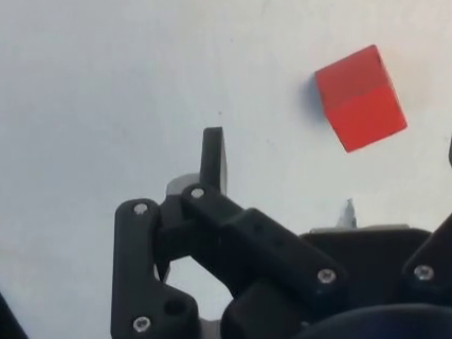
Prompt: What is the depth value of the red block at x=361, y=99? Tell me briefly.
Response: The camera sees the red block at x=361, y=99 at a depth of 460 mm.

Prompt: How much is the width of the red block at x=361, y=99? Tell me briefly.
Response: The span of the red block at x=361, y=99 from edge to edge is 51 mm.

